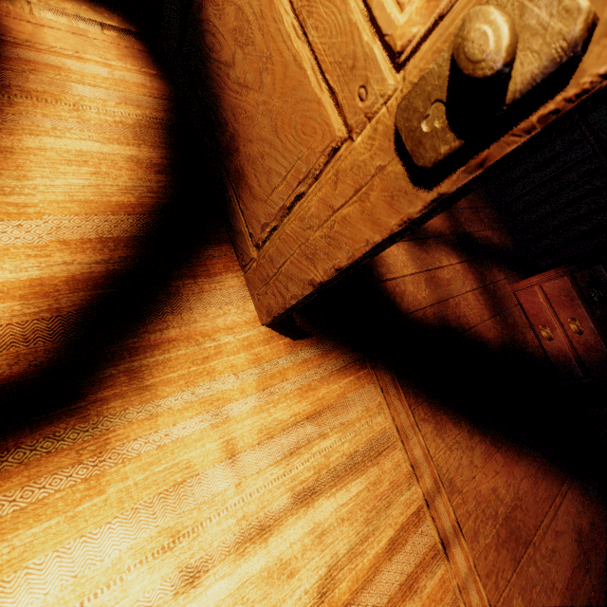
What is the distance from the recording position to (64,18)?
1.37m

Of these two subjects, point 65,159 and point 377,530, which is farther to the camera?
point 377,530

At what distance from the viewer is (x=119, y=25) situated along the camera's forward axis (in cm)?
146

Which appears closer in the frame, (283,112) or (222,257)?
(283,112)

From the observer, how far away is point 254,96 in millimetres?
1012

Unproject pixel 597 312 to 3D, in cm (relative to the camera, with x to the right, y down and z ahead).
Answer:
(220, 7, 227)

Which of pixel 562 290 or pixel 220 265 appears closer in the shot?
pixel 220 265

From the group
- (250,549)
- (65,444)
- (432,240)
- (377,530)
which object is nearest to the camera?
(65,444)

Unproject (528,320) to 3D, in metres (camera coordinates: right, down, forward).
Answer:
(1.97, 0.14, 2.65)

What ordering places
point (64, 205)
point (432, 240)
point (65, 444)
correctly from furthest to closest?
point (432, 240), point (64, 205), point (65, 444)

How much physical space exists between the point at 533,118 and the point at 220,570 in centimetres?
135

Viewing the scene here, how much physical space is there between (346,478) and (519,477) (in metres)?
1.37

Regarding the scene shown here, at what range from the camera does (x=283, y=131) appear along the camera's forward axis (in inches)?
36.6

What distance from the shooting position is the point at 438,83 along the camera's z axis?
0.52 metres

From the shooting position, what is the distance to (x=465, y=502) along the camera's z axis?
160cm

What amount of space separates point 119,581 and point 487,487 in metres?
1.80

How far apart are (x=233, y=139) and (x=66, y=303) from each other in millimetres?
831

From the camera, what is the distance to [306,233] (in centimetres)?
94

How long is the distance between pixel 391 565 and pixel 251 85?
73.9 inches

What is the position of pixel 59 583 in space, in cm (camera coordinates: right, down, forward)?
(-62, 71, 77)

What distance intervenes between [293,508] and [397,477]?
21.6 inches

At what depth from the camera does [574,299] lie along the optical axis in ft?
7.76

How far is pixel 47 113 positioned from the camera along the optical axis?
117 centimetres
